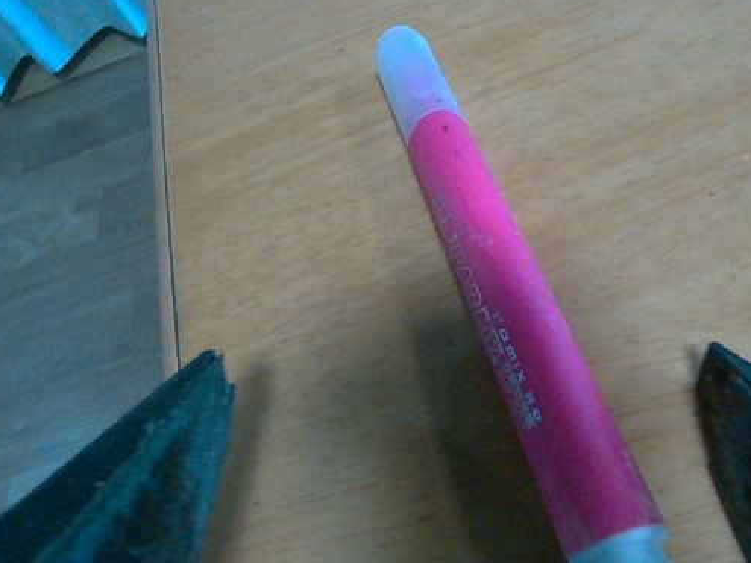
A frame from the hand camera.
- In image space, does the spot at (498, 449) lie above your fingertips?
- No.
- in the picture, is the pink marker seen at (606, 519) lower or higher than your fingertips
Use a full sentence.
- The pink marker seen at (606, 519) is lower in the picture.
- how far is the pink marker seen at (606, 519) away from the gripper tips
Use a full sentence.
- The gap between the jaw tips and the pink marker seen at (606, 519) is about 0.031 m.
